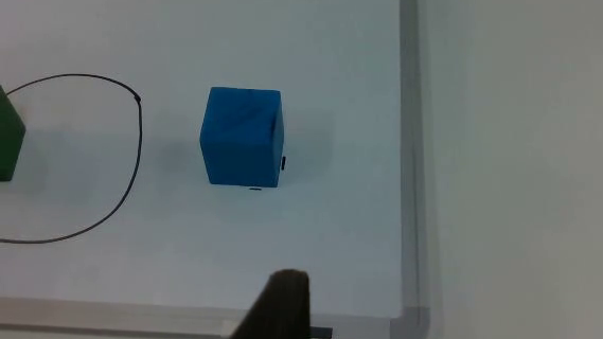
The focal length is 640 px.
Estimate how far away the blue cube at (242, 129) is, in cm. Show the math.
Real size ~ 6.7 cm
Edges: (239, 184), (245, 89)
Size in the image = sqrt((245 - 239)**2 + (184 - 89)**2) = 95 px
Distance from the camera = focal length * real size / size in the image = 640 * 6.7 / 95 = 45.1 cm
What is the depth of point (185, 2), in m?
0.59
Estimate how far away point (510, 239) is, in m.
0.44
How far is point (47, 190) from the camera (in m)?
0.46
